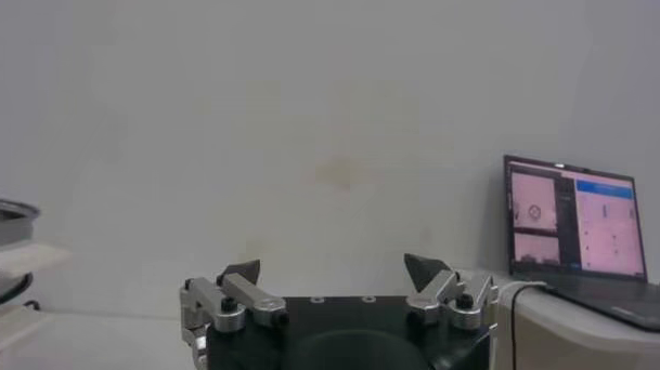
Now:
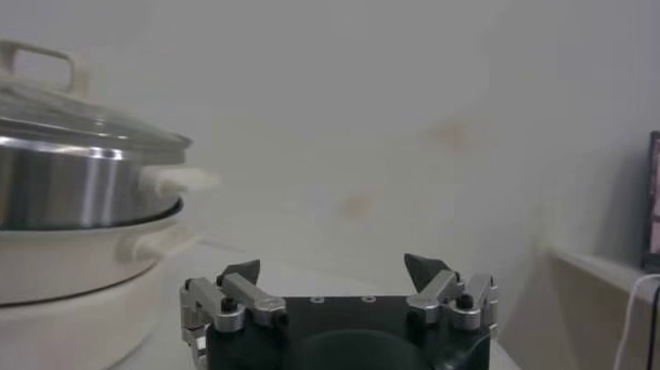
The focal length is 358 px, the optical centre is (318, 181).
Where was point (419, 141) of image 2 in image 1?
[310, 181]
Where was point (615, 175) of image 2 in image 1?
[483, 195]
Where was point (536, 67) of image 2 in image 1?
[406, 106]
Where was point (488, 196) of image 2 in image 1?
[379, 226]
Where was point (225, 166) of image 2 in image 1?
[111, 225]
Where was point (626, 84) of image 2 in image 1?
[480, 117]
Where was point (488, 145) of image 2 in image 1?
[373, 179]
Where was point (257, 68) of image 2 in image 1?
[139, 122]
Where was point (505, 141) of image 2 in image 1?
[388, 173]
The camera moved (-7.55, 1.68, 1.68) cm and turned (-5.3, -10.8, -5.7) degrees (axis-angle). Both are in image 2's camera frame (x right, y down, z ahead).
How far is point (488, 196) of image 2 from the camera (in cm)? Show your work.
Same point in image 1: (379, 226)
Lens distortion: small
Without the rotation = (379, 226) rotated by (5.3, 10.8, 5.7) degrees = (447, 204)
Parallax in x = 447 - 488 = -41 px
Pixels from centre = 447 - 318 = 129 px
Depth = (focal length * move right - pixels from centre * move ahead) / parallax = (358 * (-7.55) - 129 * 1.68) / (-41) = (-2702.9 - 216.72) / (-41) = -2919.62 / (-41) = 71.2 cm
